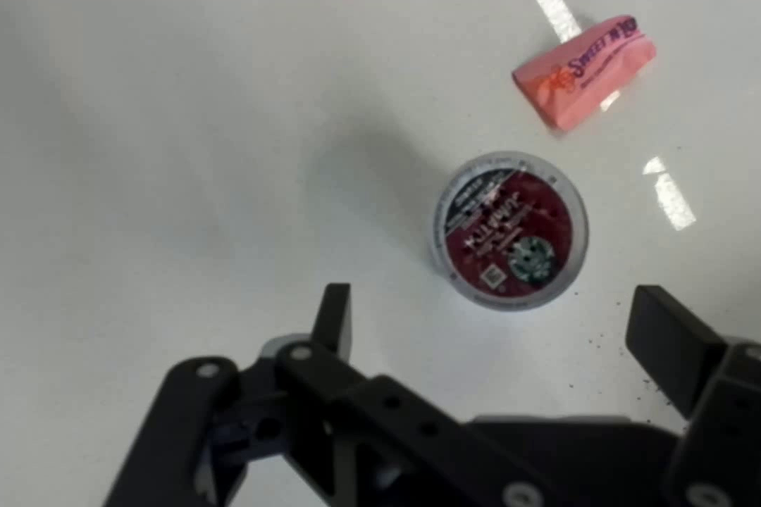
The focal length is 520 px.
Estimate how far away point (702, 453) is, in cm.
7.8
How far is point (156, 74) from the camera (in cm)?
21.3
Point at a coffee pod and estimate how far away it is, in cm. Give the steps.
Location: (509, 232)
Edges: (491, 307), (529, 155)
Apparent span = √((529 − 491)² + (307 − 155)²) = 157 px
Real span ≈ 5.0 cm
Depth = focal length × real span / apparent span = 520 × 5.0 / 157 = 16.6 cm
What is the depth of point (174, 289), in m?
0.204
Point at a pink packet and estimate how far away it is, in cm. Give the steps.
Location: (585, 73)
Edges: (567, 41), (609, 97)
Apparent span = √((609 − 567)² + (97 − 41)²) = 70 px
Real span ≈ 2.8 cm
Depth = focal length × real span / apparent span = 520 × 2.8 / 70 = 20.8 cm
